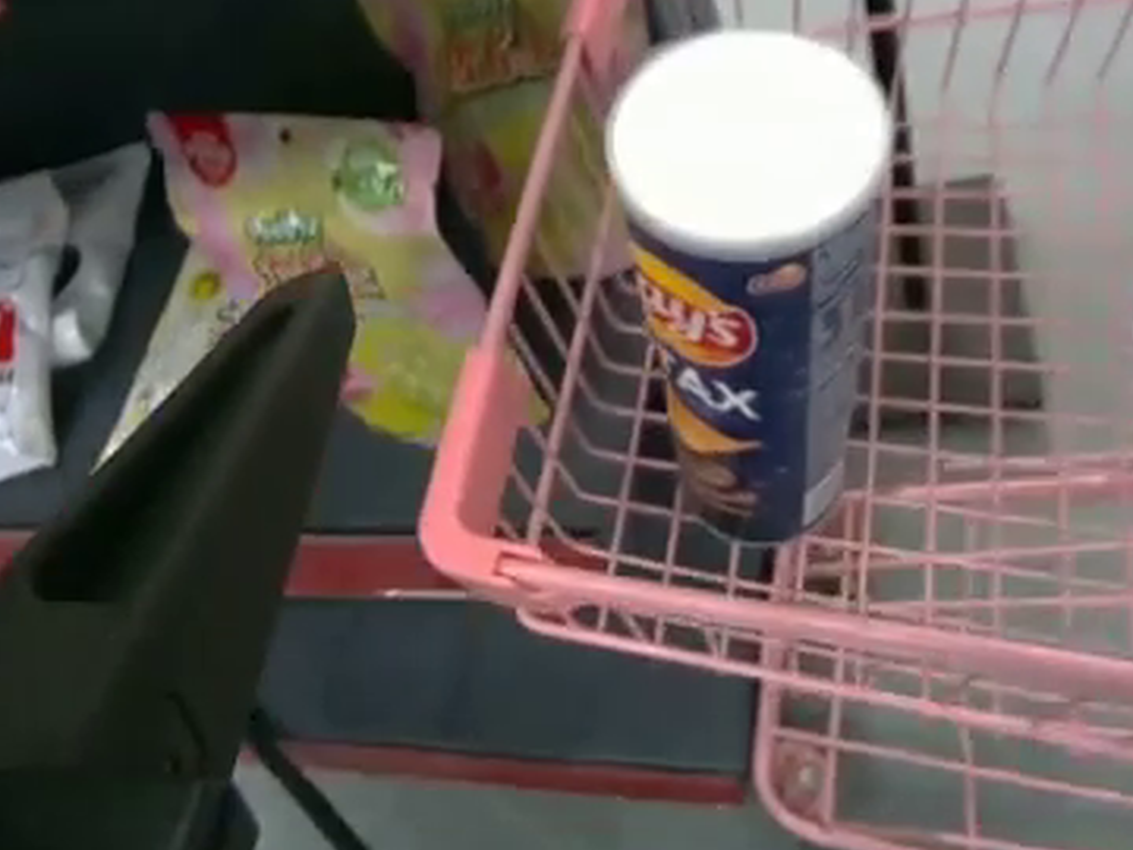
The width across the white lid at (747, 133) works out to 6.7 cm.
